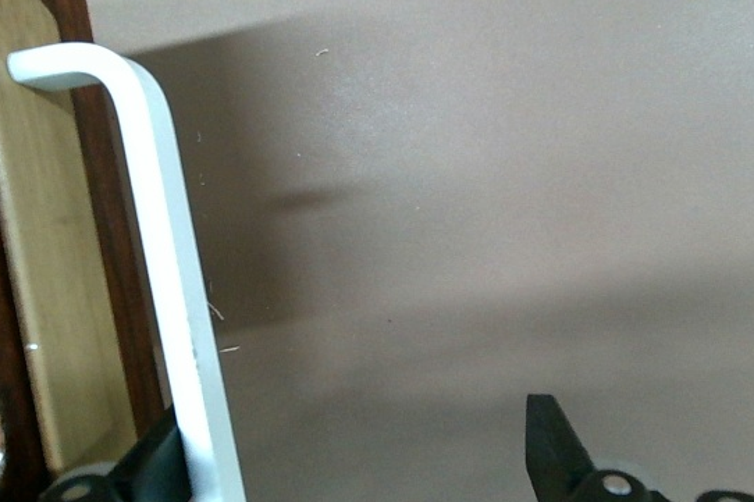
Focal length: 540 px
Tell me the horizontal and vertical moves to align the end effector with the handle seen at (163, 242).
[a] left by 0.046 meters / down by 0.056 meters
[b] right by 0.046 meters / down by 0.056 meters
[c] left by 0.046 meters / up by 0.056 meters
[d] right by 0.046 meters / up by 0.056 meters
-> [c]
